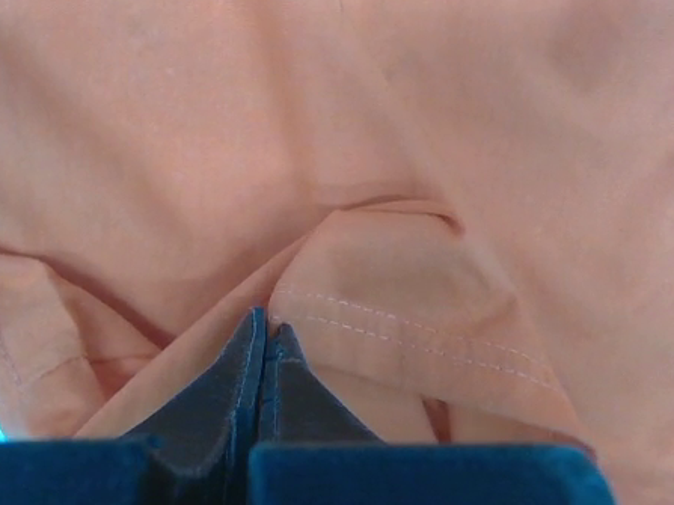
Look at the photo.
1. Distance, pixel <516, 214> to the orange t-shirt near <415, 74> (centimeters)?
5.1 cm.
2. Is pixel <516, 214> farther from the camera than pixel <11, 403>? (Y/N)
Y.
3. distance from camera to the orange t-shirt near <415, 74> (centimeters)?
16.3 cm.
